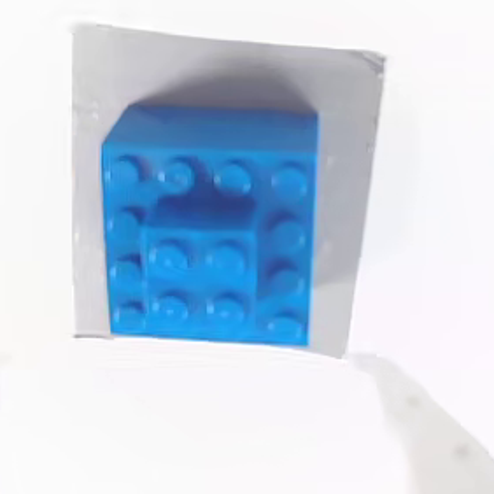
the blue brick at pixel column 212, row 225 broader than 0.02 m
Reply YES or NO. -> YES
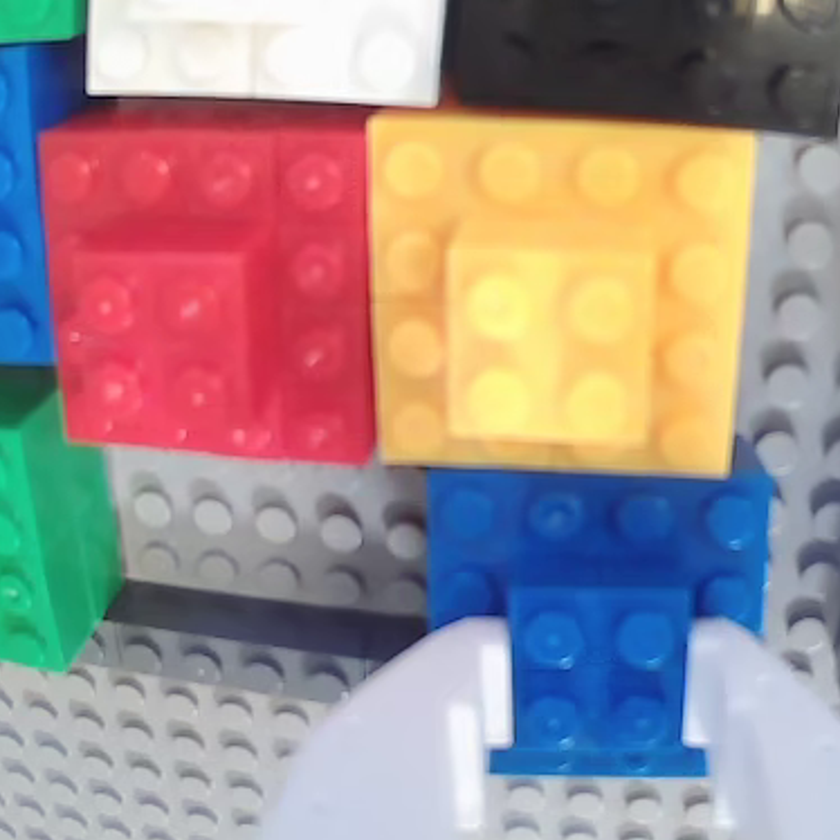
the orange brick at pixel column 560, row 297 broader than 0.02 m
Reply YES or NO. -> YES
